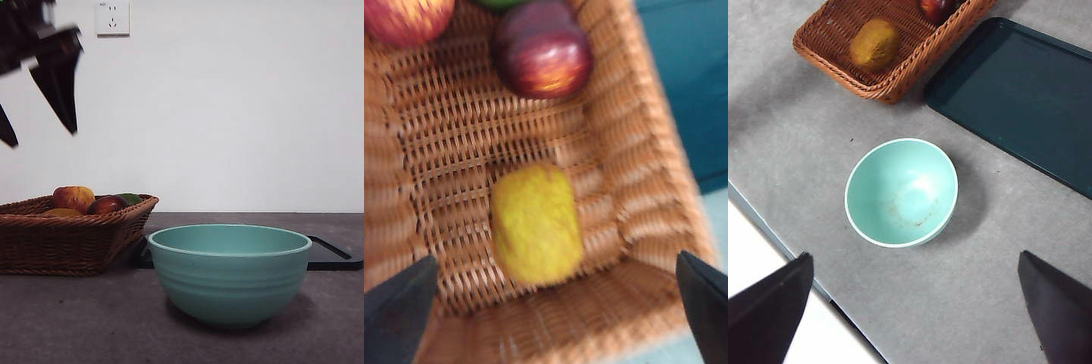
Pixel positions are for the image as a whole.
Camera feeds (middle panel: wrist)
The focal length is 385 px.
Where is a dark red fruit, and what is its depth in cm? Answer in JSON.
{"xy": [542, 47], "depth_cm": 22.6}
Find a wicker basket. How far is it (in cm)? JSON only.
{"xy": [620, 179], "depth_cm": 26.0}
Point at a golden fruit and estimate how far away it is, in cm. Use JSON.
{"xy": [535, 222], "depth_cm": 21.0}
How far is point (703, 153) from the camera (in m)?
0.297
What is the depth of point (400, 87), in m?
0.262
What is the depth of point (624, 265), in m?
0.257
